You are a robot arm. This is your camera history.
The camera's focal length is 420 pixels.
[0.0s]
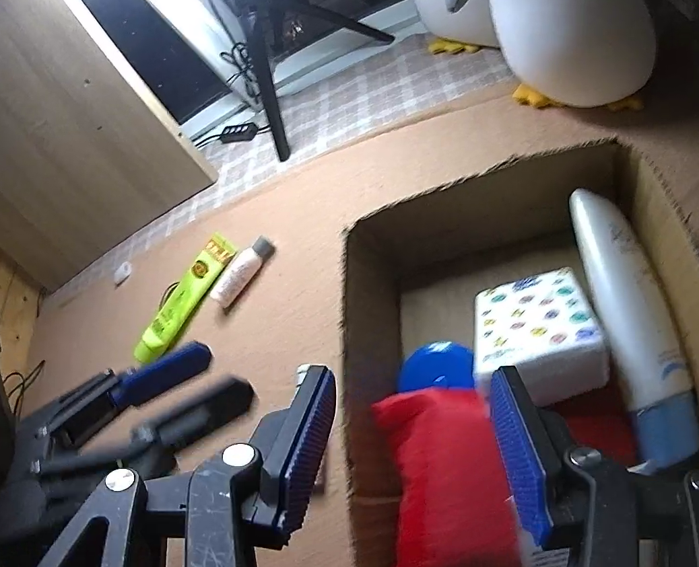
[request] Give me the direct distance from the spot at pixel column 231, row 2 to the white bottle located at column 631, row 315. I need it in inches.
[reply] About 16.6 inches
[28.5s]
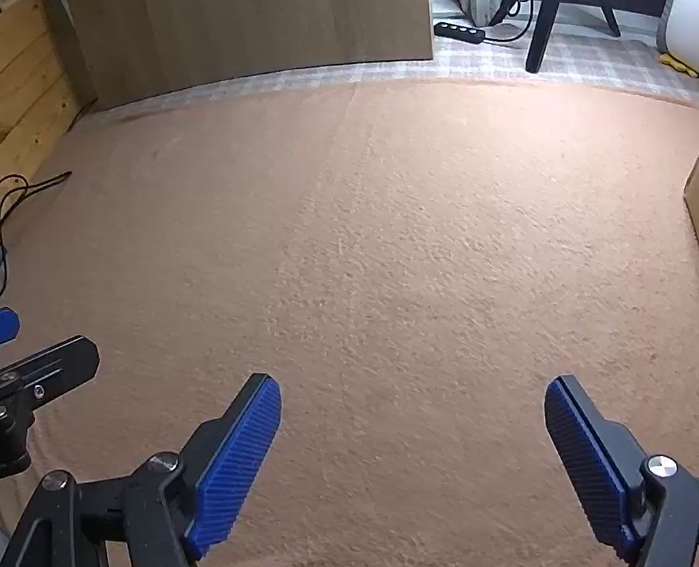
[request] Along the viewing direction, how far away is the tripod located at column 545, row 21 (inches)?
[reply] About 13.4 inches
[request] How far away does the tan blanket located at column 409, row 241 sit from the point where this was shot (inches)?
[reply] About 11.2 inches
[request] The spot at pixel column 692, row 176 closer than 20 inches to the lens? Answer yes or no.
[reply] Yes
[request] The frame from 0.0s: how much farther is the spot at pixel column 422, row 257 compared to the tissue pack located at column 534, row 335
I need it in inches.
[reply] About 4.0 inches
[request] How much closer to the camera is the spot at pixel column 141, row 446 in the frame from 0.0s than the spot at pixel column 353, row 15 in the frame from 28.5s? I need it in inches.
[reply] 10.0 inches
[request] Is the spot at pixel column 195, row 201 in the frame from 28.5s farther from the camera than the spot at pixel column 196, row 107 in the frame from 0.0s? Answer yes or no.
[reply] No
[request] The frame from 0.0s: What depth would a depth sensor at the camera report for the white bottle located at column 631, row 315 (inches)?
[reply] About 6.1 inches
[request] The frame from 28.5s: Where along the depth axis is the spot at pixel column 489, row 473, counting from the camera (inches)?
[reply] About 7.6 inches
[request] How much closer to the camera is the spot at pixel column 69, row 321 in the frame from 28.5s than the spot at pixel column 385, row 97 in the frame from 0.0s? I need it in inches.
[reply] 2.3 inches
